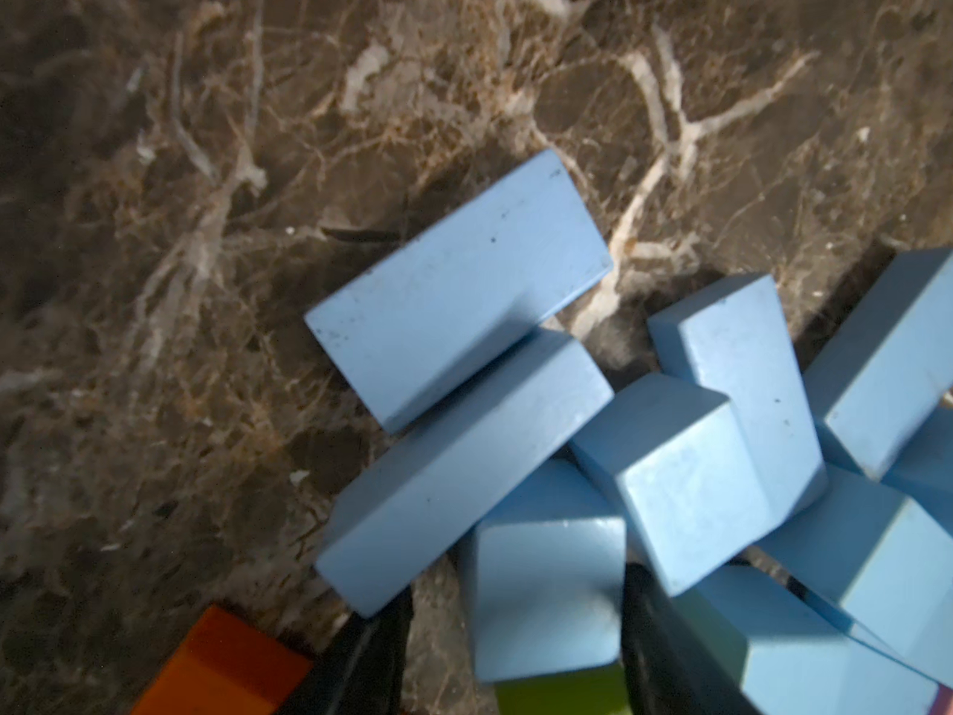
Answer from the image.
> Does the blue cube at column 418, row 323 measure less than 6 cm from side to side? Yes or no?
Yes
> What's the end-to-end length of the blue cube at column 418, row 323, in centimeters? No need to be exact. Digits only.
6
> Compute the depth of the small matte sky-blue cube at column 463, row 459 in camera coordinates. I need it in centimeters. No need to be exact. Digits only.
8
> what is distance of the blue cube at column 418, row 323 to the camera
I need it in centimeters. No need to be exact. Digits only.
8
